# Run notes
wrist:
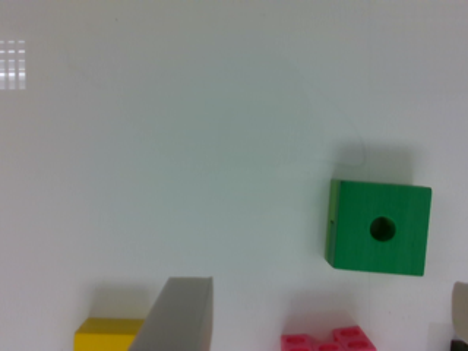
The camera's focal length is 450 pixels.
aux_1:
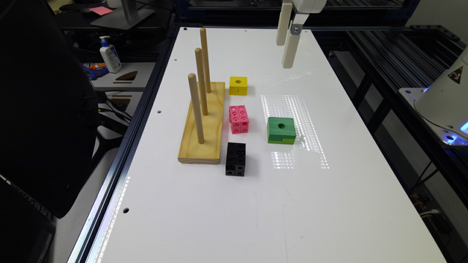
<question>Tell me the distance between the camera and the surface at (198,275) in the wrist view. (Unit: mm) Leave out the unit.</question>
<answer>317</answer>
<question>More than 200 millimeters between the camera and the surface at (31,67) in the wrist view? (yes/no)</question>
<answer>yes</answer>
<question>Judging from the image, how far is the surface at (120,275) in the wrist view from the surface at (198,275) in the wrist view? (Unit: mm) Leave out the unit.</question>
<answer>54</answer>
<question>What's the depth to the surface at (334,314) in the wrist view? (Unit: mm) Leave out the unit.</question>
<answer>318</answer>
